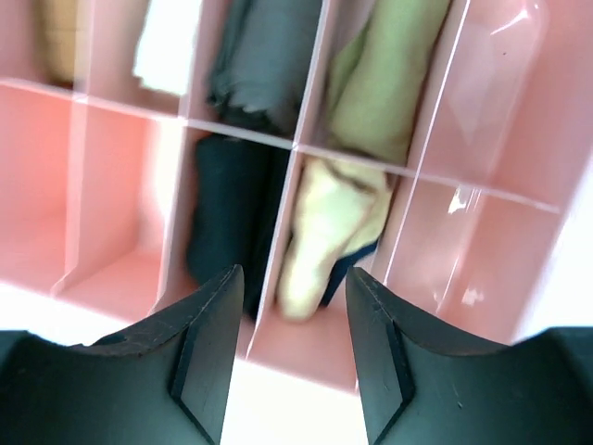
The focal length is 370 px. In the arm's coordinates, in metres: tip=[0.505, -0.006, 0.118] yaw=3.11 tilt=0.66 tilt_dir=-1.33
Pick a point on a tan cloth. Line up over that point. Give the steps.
Tan cloth: pixel (56, 30)
Spot straight below the gripper: (312, 228)
Gap right in the picture ≈ -0.150 m
Gap up in the picture ≈ 0.111 m
Picture right, in the arm's axes = (cos(yaw), sin(yaw)) = (cos(3.11), sin(3.11)) = (-1.000, 0.032)
Picture up, in the arm's axes = (-sin(yaw), cos(yaw)) = (-0.032, -1.000)
Move = gap right * picture right + gap up * picture up = -0.150 * (-1.000, 0.032) + 0.111 * (-0.032, -1.000) = (0.146, -0.116) m
Goal = tip + move = (0.505, -0.006) + (0.146, -0.116) = (0.651, -0.122) m
Distance to move = sqrt(0.146^2 + (-0.116)^2) = 0.186 m
Lined up before moving (within 0.02 m)? 0.186 >= 0.02, so no
